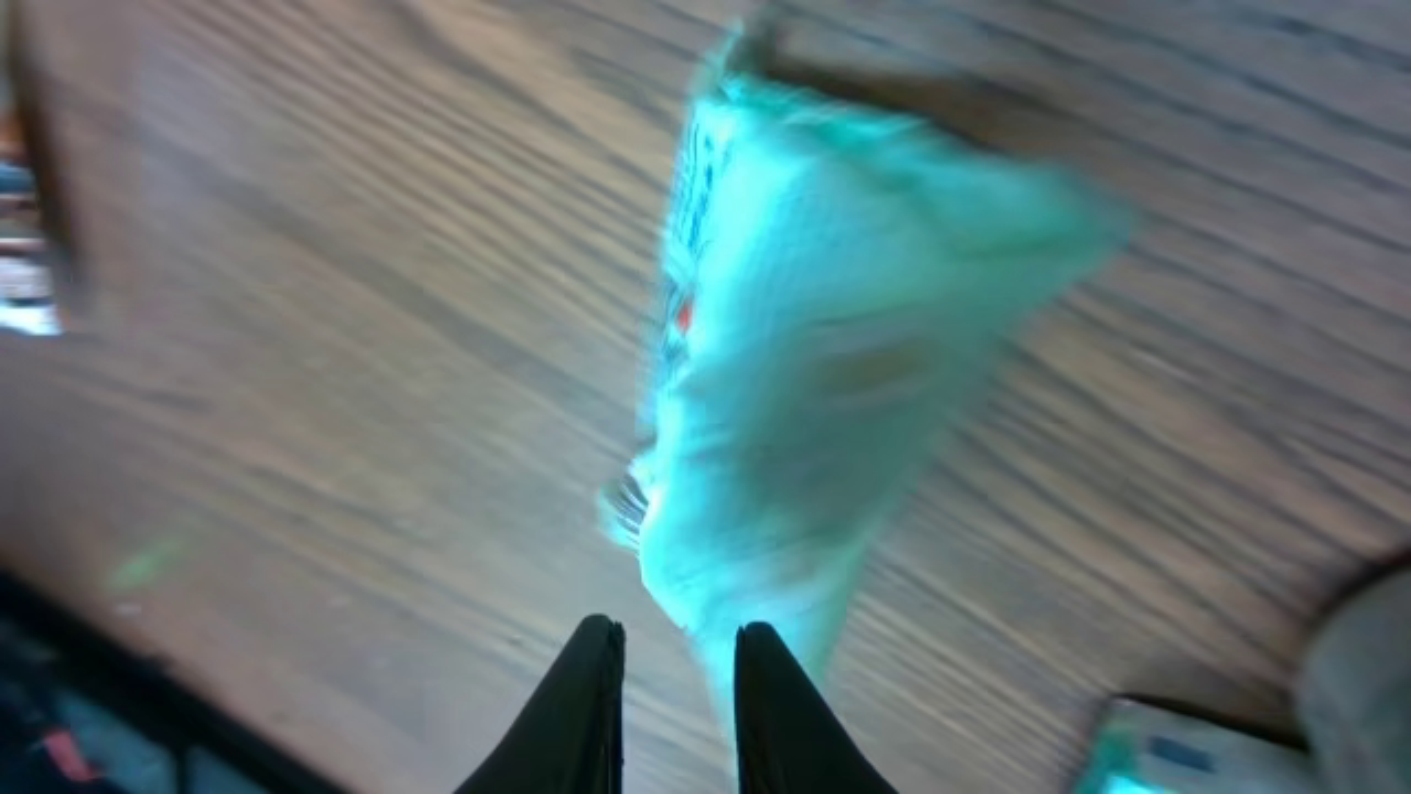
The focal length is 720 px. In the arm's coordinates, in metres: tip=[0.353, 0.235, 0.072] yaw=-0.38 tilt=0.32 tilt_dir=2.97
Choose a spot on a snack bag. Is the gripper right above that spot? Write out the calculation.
Snack bag: at (874, 243)
Where the gripper would land: (804, 406)
Offset right in the picture ≈ 0.011 m
Offset up in the picture ≈ 0.037 m
Picture right, in the arm's axes = (cos(yaw), sin(yaw)) = (cos(-0.38), sin(-0.38)) = (0.929, -0.371)
Picture up, in the arm's axes = (-sin(yaw), cos(yaw)) = (0.371, 0.929)
Move = offset right × picture right + offset up × picture up = 0.011 × (0.929, -0.371) + 0.037 × (0.371, 0.929) = (0.024, 0.030) m
Target = tip + move = (0.353, 0.235) + (0.024, 0.030) = (0.377, 0.265) m
Distance to move = √(0.024² + 0.030²) = 0.038 m
Lined up (within 0.02 m)? 0.038 ≥ 0.02, so no
